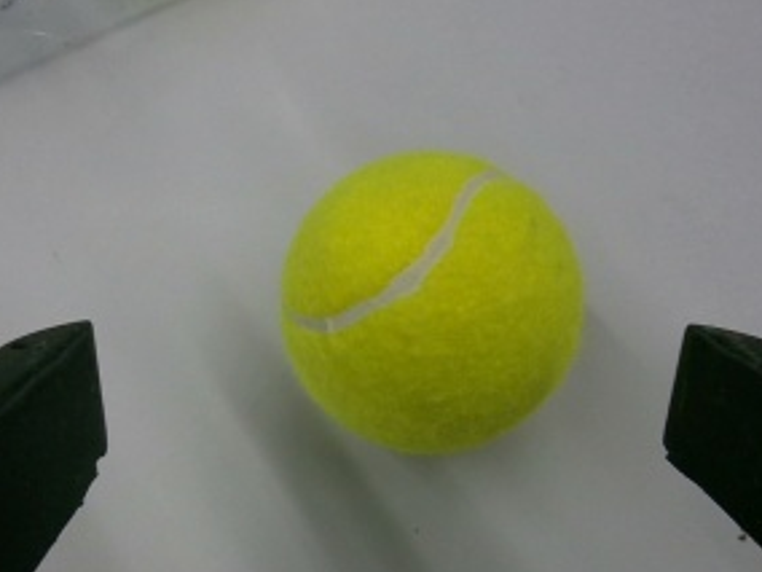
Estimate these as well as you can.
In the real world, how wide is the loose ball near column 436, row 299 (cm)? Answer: 5.9 centimeters
